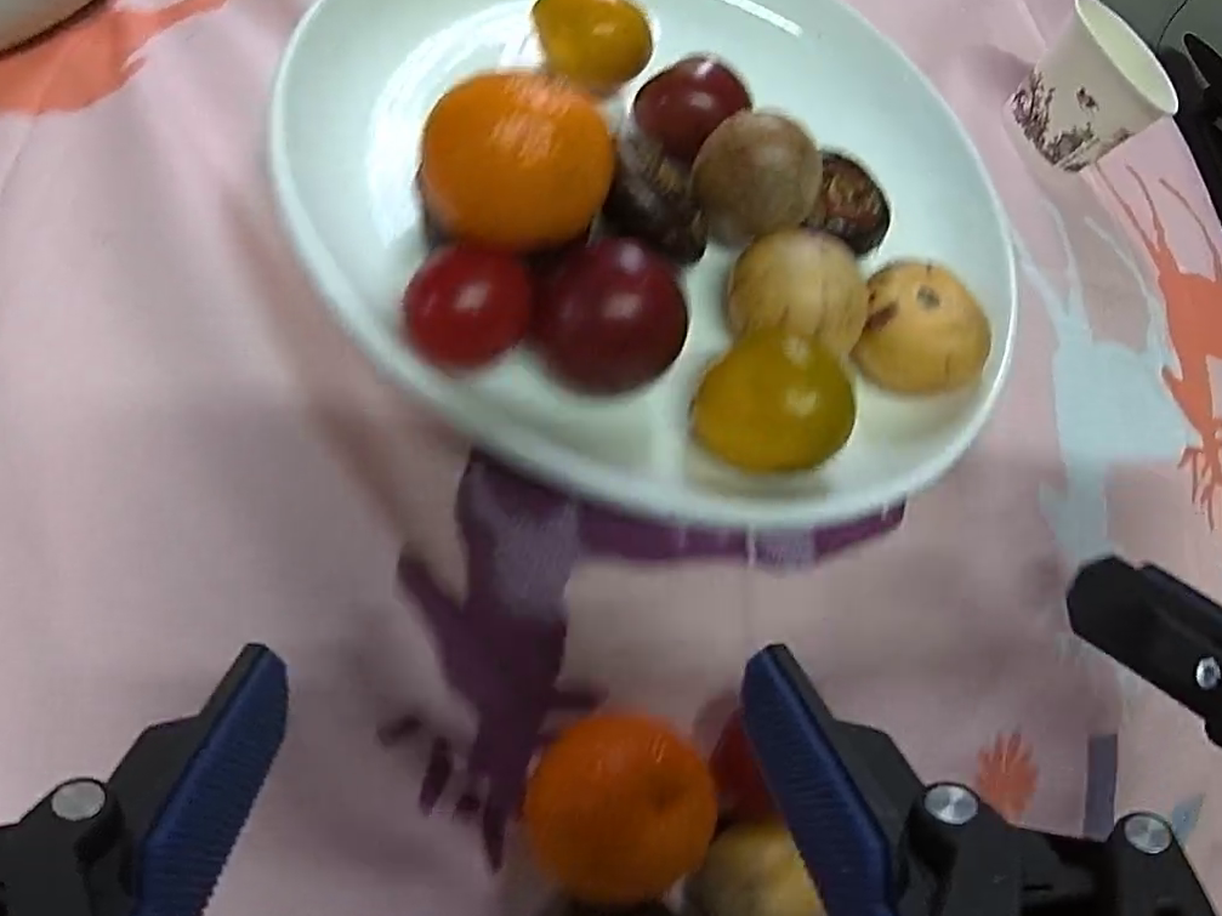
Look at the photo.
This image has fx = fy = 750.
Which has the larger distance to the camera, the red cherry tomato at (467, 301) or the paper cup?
The paper cup, it's more distant.
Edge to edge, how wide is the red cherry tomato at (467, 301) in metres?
Roughly 0.030 m.
